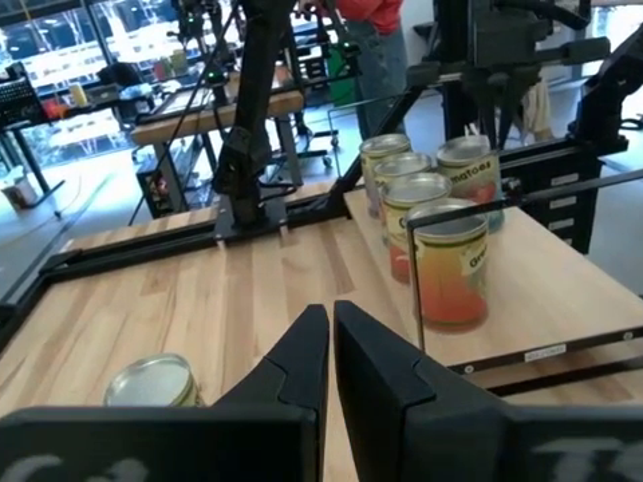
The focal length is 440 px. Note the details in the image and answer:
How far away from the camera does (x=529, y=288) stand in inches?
16.69

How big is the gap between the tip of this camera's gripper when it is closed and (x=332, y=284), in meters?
0.458

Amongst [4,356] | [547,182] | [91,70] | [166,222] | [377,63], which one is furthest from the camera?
[91,70]

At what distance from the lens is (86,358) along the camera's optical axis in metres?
0.514

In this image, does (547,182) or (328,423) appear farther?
(547,182)

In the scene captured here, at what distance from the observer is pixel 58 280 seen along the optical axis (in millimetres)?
708

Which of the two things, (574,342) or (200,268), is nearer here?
(574,342)

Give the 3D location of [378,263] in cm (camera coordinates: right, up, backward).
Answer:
(6.5, -2.6, -51.3)

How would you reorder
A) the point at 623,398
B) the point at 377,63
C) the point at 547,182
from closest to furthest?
the point at 623,398, the point at 547,182, the point at 377,63

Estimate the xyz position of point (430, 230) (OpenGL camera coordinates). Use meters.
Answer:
(0.085, 0.008, -0.352)

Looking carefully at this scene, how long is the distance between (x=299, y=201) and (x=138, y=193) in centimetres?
319.6

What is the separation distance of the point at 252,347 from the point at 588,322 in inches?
12.72

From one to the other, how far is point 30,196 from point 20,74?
40.64 inches

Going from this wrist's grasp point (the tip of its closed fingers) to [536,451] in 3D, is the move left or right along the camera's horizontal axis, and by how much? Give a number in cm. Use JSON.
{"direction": "right", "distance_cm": 1.7}

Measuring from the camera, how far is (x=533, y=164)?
2.453 ft

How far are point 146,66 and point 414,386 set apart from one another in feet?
13.357

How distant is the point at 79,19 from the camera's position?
11.162 ft

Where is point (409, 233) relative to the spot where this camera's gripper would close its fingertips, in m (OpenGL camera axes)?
(0.055, 0.025, -0.179)

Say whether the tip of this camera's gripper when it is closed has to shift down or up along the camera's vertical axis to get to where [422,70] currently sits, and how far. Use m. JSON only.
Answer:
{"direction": "up", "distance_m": 0.203}

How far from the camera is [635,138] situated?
9.340 ft

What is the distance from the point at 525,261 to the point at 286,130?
183.9 cm

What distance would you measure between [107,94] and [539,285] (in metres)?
3.758

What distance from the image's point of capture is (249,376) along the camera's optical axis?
67 mm

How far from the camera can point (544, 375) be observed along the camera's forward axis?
1.279 ft

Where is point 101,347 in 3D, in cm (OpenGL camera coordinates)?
(-28.1, -13.6, -52.8)

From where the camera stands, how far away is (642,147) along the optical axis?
271.2 centimetres
